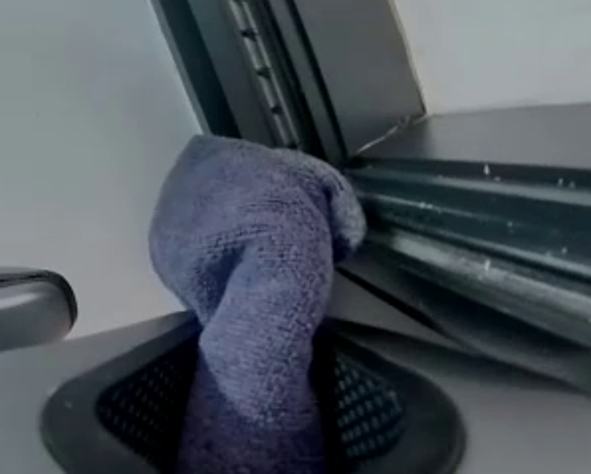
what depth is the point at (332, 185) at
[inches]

Estimated at 4.0 inches.

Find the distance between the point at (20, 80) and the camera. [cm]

12.4 centimetres from the camera.

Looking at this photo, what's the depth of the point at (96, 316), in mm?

196 millimetres.

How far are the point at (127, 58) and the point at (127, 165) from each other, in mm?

Estimated: 69 millimetres.

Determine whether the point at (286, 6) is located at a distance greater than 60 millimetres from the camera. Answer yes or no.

Yes.

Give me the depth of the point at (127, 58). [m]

Estimated at 0.145 metres.

